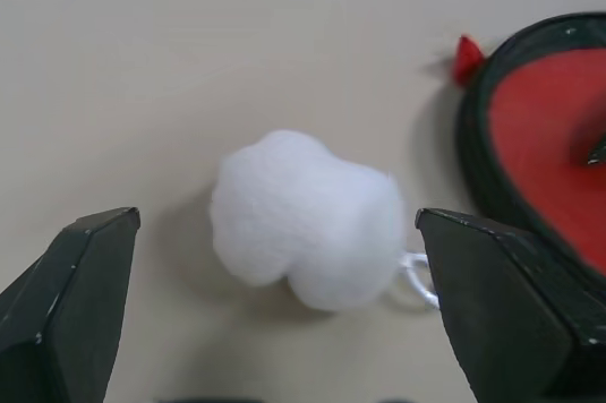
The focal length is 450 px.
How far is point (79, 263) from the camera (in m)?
0.070
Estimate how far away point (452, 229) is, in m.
0.090
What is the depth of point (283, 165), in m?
0.129
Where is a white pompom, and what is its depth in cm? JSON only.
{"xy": [305, 215], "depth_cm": 12.2}
